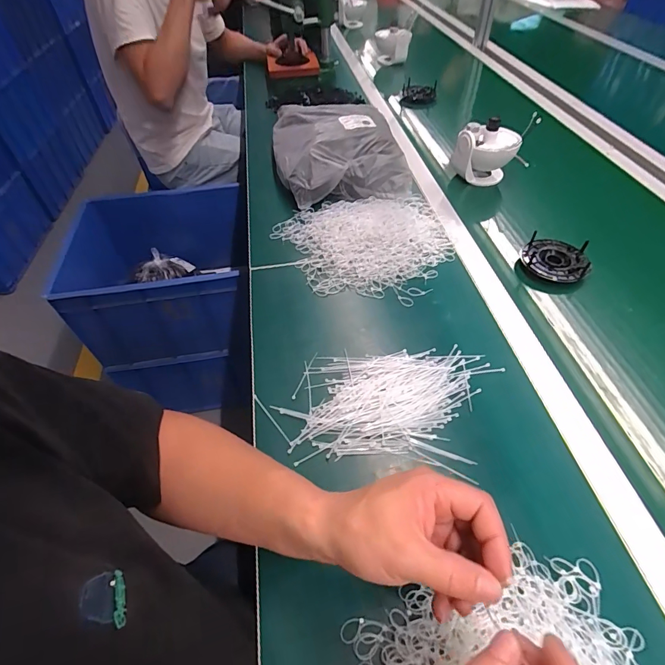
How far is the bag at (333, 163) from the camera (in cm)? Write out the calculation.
Opposite edges: (273, 156), (405, 157)
True size ≈ 28.0 cm
Apparent size = √((405 - 273)² + (157 - 156)²) = 132 px
Focal length ≈ 390 px
Depth = focal length × true size / apparent size = 390 × 28.0 / 132 = 82.7 cm
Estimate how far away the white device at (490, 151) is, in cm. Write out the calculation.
Opposite edges: (498, 118), (462, 179)
True size ≈ 14.1 cm
Apparent size = √((498 - 462)² + (179 - 118)²) = 71 px
Depth = focal length × true size / apparent size = 390 × 14.1 / 71 = 77.5 cm
